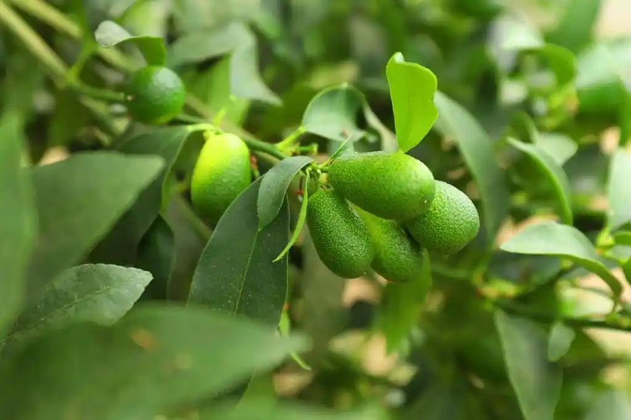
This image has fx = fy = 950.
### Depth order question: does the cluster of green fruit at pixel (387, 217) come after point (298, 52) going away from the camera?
No.

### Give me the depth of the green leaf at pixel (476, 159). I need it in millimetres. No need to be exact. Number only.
353

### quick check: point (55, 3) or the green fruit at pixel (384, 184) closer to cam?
green fruit at pixel (384, 184)

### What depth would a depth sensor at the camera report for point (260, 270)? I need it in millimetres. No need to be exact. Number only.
284

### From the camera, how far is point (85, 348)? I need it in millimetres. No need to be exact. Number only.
203

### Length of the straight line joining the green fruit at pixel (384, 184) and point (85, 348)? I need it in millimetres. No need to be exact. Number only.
94

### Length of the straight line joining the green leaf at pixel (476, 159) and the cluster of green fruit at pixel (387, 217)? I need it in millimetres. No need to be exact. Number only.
102

